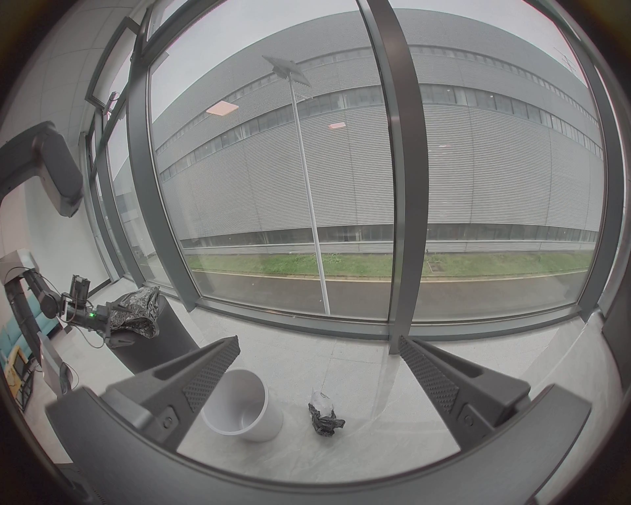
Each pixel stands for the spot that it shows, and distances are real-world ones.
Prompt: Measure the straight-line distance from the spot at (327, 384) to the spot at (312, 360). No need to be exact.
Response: approximately 143 mm

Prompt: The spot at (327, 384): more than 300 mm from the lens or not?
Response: yes

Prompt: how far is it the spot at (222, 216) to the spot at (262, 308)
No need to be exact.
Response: approximately 603 mm

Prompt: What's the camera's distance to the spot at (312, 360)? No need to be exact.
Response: approximately 728 mm

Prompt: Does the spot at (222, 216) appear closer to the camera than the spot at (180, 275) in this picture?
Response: yes

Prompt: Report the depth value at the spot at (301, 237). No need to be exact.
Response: approximately 735 mm

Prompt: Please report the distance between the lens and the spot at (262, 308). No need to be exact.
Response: approximately 1038 mm

